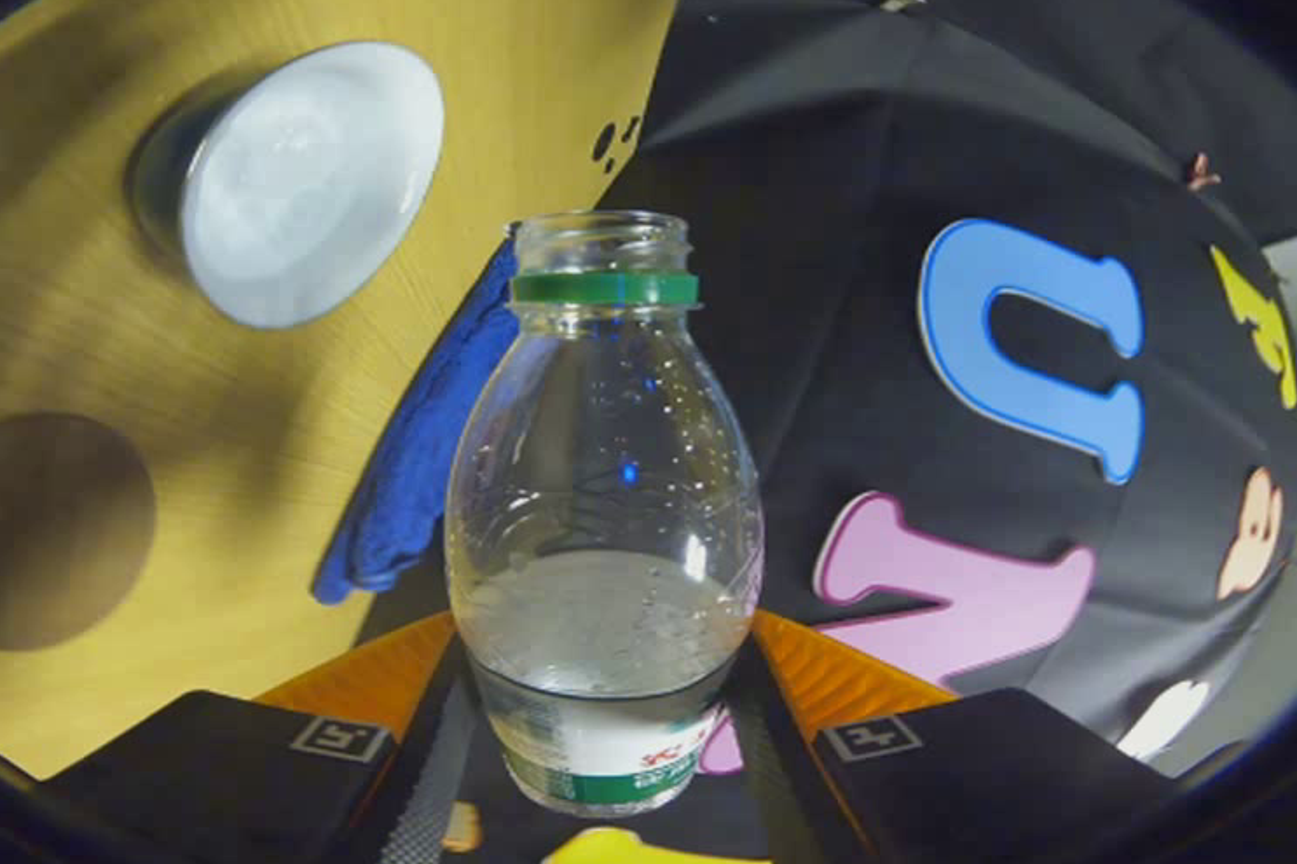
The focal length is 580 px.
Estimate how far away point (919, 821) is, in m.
0.051
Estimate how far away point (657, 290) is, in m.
0.094
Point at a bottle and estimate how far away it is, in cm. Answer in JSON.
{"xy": [604, 510], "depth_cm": 9.6}
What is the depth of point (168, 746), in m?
0.060
